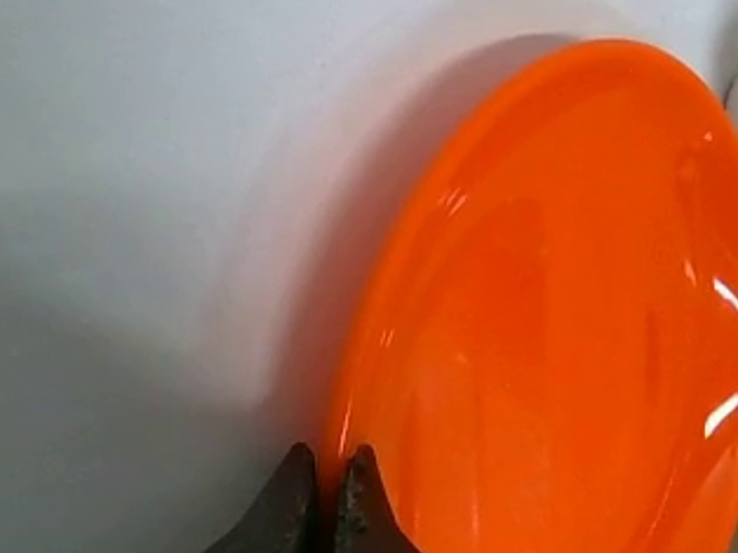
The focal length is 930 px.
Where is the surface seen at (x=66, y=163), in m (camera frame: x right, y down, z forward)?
(-0.037, -0.014, 0.115)

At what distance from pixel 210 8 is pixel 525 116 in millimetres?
62

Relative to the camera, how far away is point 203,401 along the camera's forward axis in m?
0.13

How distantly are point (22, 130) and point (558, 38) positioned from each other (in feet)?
0.36

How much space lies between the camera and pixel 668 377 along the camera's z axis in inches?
8.23

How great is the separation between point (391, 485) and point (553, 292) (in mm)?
51

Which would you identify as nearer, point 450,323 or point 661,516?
point 450,323

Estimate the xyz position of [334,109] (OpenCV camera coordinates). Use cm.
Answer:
(-0.5, -2.5, 14.5)

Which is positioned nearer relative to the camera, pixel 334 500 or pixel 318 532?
pixel 318 532

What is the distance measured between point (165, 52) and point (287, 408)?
0.182ft

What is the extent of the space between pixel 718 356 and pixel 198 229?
0.467ft

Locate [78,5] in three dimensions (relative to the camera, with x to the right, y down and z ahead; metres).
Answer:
(-0.035, -0.032, 0.114)

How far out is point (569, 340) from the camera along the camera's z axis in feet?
0.60

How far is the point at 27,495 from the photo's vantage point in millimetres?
114

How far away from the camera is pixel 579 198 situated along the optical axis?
18.1 cm

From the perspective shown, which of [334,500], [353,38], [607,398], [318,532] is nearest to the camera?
[318,532]

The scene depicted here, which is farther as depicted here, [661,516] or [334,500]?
[661,516]

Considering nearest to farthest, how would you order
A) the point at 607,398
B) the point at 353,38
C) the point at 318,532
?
1. the point at 318,532
2. the point at 353,38
3. the point at 607,398

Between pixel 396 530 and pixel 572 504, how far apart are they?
97mm

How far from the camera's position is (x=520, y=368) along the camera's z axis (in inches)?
6.87

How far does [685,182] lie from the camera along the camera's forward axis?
7.90 inches

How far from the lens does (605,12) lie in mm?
194

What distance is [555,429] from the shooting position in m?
0.18
